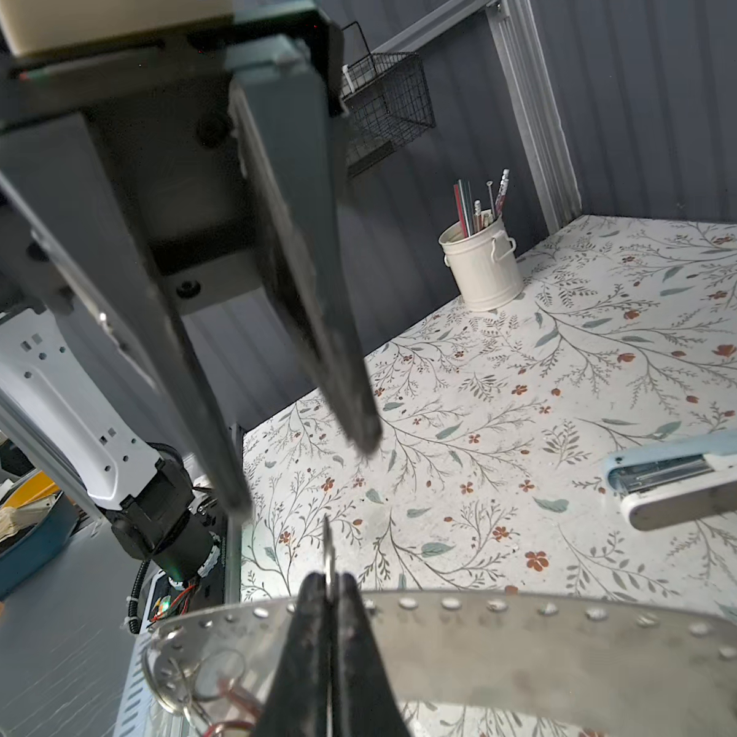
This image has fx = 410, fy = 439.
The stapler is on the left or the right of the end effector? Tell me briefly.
From what I can see, right.

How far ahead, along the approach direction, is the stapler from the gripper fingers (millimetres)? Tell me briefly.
149 millimetres forward.

